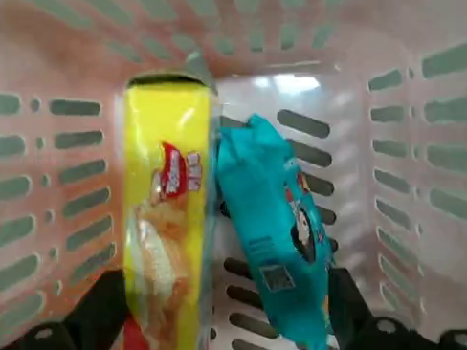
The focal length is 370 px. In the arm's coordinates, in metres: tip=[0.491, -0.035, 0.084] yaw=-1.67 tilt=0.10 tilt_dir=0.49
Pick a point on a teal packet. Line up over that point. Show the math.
Teal packet: pixel (277, 229)
Where the gripper would land: (238, 245)
Offset right in the image ≈ 0.020 m
Offset up in the image ≈ 0.011 m
Image right, in the arm's axes = (cos(yaw), sin(yaw)) = (cos(-1.67), sin(-1.67)) = (-0.099, -0.995)
Image up, in the arm's axes = (-sin(yaw), cos(yaw)) = (0.995, -0.099)
Move = offset right · image right + offset up · image up = 0.020 · (-0.099, -0.995) + 0.011 · (0.995, -0.099) = (0.009, -0.021) m
Target = tip + move = (0.491, -0.035) + (0.009, -0.021) = (0.500, -0.056) m
Length of the move = √(0.009² + (-0.021)²) = 0.023 m
Lined up before moving (within 0.02 m)? 0.023 ≥ 0.02, so no
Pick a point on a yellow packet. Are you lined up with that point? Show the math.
Yellow packet: pixel (168, 229)
Where the gripper would land: (238, 245)
Offset right in the image ≈ -0.021 m
Offset up in the image ≈ 0.024 m
Image right, in the arm's axes = (cos(yaw), sin(yaw)) = (cos(-1.67), sin(-1.67)) = (-0.099, -0.995)
Image up, in the arm's axes = (-sin(yaw), cos(yaw)) = (0.995, -0.099)
Move = offset right · image right + offset up · image up = -0.021 · (-0.099, -0.995) + 0.024 · (0.995, -0.099) = (0.026, 0.019) m
Target = tip + move = (0.491, -0.035) + (0.026, 0.019) = (0.517, -0.016) m
Length of the move = √(0.026² + 0.019²) = 0.032 m
Lined up (within 0.02 m)? 0.032 ≥ 0.02, so no
